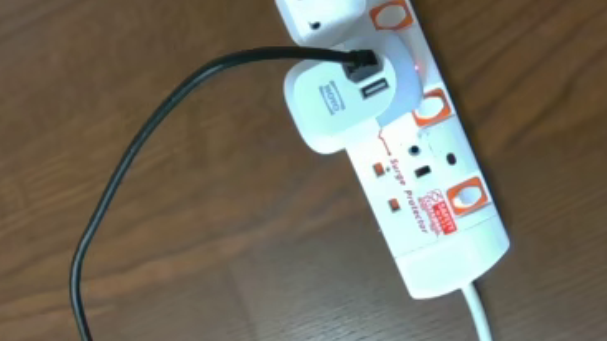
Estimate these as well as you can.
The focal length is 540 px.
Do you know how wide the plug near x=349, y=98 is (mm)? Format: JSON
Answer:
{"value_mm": 40}
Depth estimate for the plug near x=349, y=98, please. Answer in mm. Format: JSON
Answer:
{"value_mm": 274}
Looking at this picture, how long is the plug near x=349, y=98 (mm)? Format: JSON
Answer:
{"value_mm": 67}
